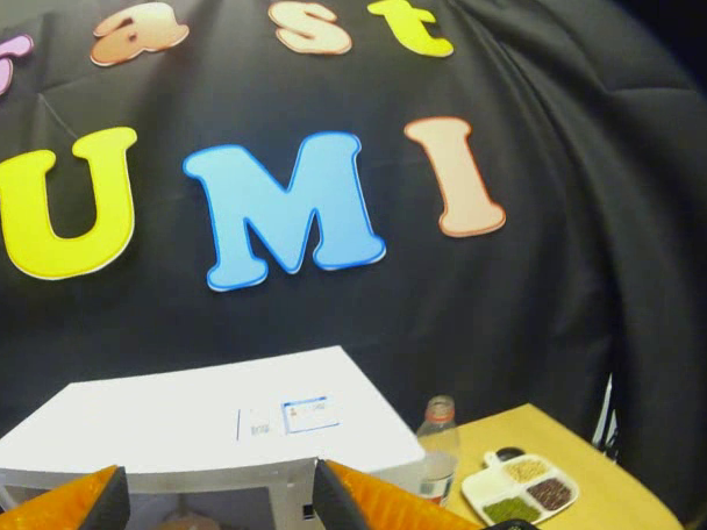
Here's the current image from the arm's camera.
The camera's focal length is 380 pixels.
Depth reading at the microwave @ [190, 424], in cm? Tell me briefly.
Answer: Approximately 29.0 cm.
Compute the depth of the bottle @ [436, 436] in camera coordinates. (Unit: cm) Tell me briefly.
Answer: Roughly 37.9 cm from the viewpoint.
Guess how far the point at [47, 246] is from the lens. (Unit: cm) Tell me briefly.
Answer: Close to 51.5 cm.
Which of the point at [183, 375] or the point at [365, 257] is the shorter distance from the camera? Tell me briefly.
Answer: The point at [183, 375], I think.
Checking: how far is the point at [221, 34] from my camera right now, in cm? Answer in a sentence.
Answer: It's roughly 67.1 cm from the lens.
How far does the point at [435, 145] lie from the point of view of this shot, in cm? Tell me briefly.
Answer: About 77.8 cm from the camera.
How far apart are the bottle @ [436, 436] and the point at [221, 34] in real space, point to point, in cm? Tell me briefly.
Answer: Estimated: 93.9 cm.
